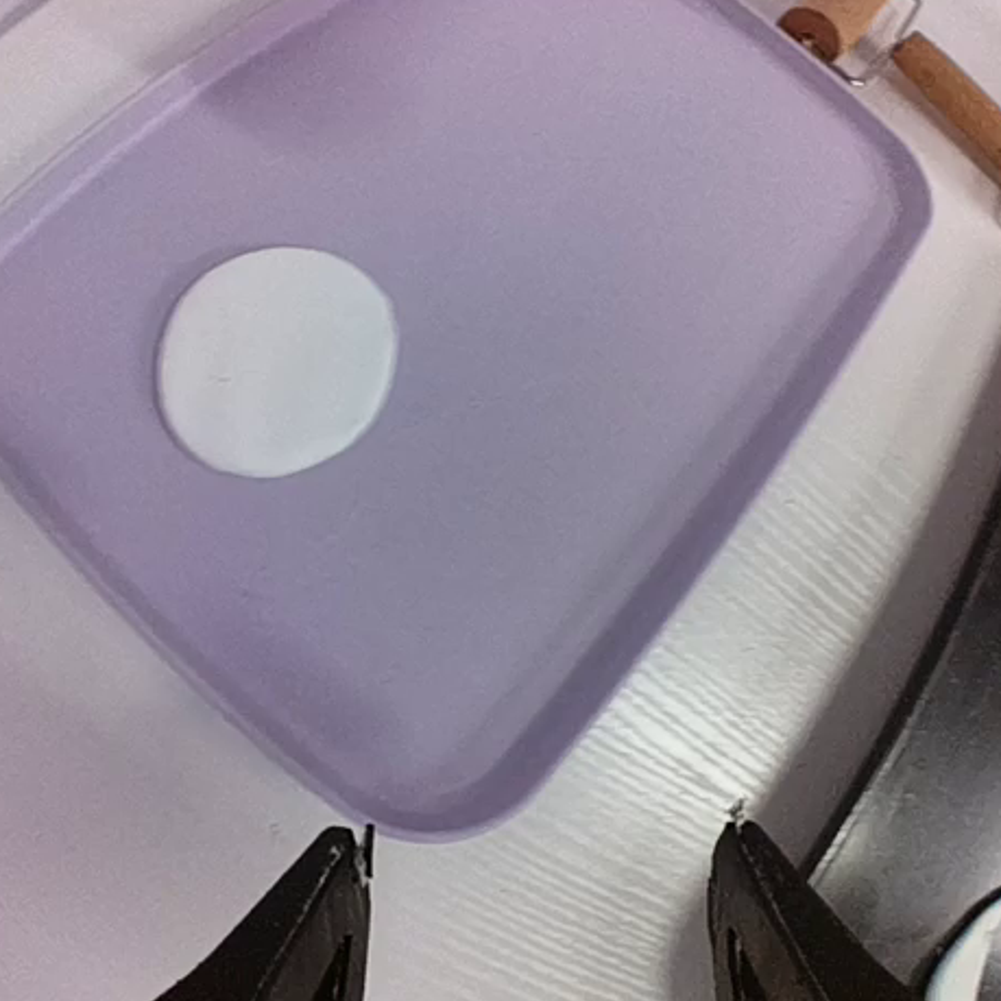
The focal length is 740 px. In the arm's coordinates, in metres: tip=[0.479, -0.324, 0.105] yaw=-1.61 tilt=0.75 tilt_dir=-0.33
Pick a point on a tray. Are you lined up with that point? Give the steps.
Tray: at (633, 227)
Going straight down, the gripper lands at: (449, 780)
Gap right in the picture ≈ 0.051 m
Gap up in the picture ≈ 0.163 m
Picture right, in the arm's axes = (cos(yaw), sin(yaw)) = (cos(-1.61), sin(-1.61)) = (-0.039, -0.999)
Picture up, in the arm's axes = (-sin(yaw), cos(yaw)) = (0.999, -0.039)
Move = gap right × picture right + gap up × picture up = 0.051 × (-0.039, -0.999) + 0.163 × (0.999, -0.039) = (0.161, -0.057) m
Target = tip + move = (0.479, -0.324) + (0.161, -0.057) = (0.640, -0.381) m
Distance to move = √(0.161² + (-0.057)²) = 0.171 m
Lined up (within 0.02 m)? 0.171 ≥ 0.02, so no
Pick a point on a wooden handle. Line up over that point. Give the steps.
Wooden handle: at (927, 68)
Going straight down, the gripper lands at: (449, 780)
Gap right in the picture ≈ 0.193 m
Gap up in the picture ≈ 0.277 m
Picture right, in the arm's axes = (cos(yaw), sin(yaw)) = (cos(-1.61), sin(-1.61)) = (-0.039, -0.999)
Picture up, in the arm's axes = (-sin(yaw), cos(yaw)) = (0.999, -0.039)
Move = gap right × picture right + gap up × picture up = 0.193 × (-0.039, -0.999) + 0.277 × (0.999, -0.039) = (0.269, -0.204) m
Target = tip + move = (0.479, -0.324) + (0.269, -0.204) = (0.748, -0.528) m
Distance to move = √(0.269² + (-0.204)²) = 0.338 m
Lined up before moving (within 0.02 m)? 0.338 ≥ 0.02, so no
